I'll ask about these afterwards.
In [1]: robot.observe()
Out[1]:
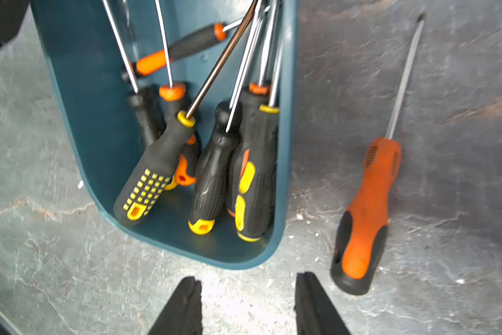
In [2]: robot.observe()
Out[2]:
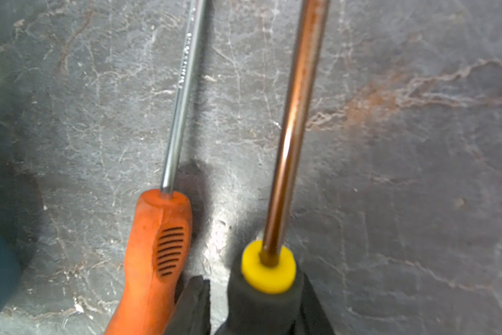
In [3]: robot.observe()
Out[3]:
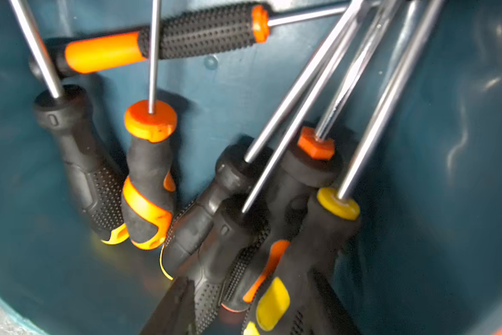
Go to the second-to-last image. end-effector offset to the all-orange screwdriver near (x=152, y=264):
left by 3 cm, then up by 1 cm, then forward by 0 cm
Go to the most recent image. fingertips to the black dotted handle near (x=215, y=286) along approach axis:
2 cm
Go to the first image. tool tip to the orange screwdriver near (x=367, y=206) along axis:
9 cm
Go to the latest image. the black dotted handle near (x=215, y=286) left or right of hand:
left
